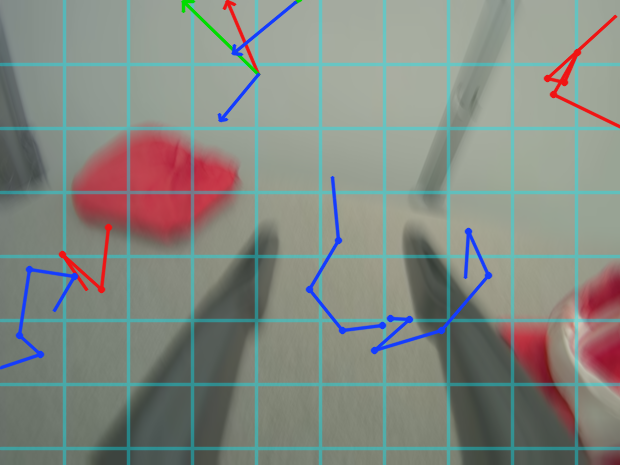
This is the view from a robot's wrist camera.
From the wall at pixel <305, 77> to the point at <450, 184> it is 42.7 cm.
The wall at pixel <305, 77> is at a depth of 62.7 cm.
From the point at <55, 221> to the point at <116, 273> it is 10.8 cm.
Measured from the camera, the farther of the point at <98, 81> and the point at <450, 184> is the point at <450, 184>.
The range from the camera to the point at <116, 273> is 27.2 cm.
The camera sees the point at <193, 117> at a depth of 67.6 cm.
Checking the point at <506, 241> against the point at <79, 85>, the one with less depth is the point at <506, 241>.
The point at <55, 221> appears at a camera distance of 31.6 cm.
